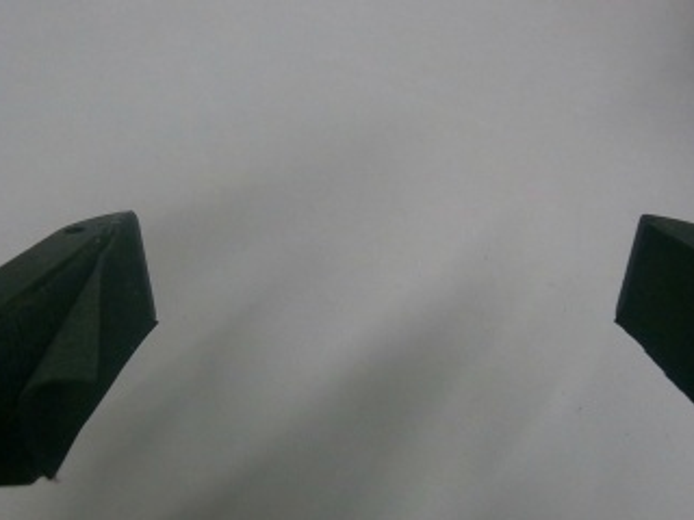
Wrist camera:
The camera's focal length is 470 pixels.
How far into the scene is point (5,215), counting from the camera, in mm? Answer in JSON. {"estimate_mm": 115}
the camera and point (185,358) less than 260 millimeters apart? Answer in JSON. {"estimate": true}
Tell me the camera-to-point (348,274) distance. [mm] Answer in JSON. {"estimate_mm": 131}
